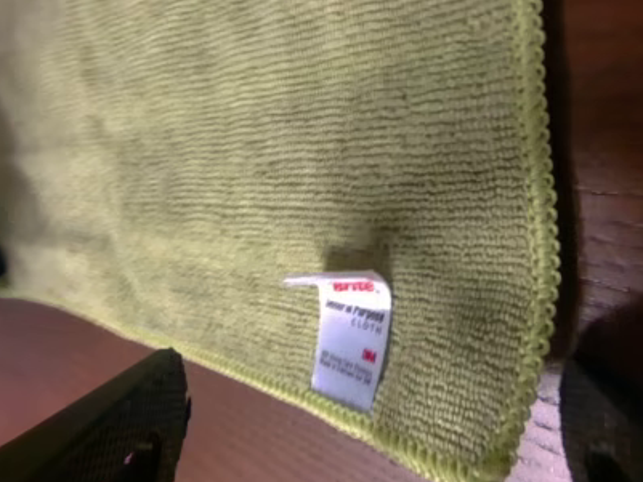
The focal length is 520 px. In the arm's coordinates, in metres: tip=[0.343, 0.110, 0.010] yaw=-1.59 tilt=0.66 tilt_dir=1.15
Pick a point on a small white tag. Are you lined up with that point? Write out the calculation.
Small white tag: at (353, 290)
Spot straight below the gripper: (409, 358)
Offset right in the image ≈ -0.017 m
Offset up in the image ≈ 0.010 m
Image right, in the arm's axes = (cos(yaw), sin(yaw)) = (cos(-1.59), sin(-1.59)) = (-0.019, -1.000)
Image up, in the arm's axes = (-sin(yaw), cos(yaw)) = (1.000, -0.019)
Move = offset right × image right + offset up × image up = -0.017 × (-0.019, -1.000) + 0.010 × (1.000, -0.019) = (0.010, 0.017) m
New position = tip + move = (0.343, 0.110) + (0.010, 0.017) = (0.353, 0.127) m
Length of the move = √(0.010² + 0.017²) = 0.01972 m
Lined up (within 0.02 m)? 0.01972 < 0.02, so yes
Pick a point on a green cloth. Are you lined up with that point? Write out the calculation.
Green cloth: at (242, 84)
Spot straight below the gripper: (409, 358)
Offset right in the image ≈ -0.054 m
Offset up in the image ≈ 0.056 m
Image right, in the arm's axes = (cos(yaw), sin(yaw)) = (cos(-1.59), sin(-1.59)) = (-0.019, -1.000)
Image up, in the arm's axes = (-sin(yaw), cos(yaw)) = (1.000, -0.019)
Move = offset right × image right + offset up × image up = -0.054 × (-0.019, -1.000) + 0.056 × (1.000, -0.019) = (0.057, 0.053) m
New position = tip + move = (0.343, 0.110) + (0.057, 0.053) = (0.400, 0.163) m
Length of the move = √(0.057² + 0.053²) = 0.078 m
Lined up (within 0.02 m)? 0.078 ≥ 0.02, so no
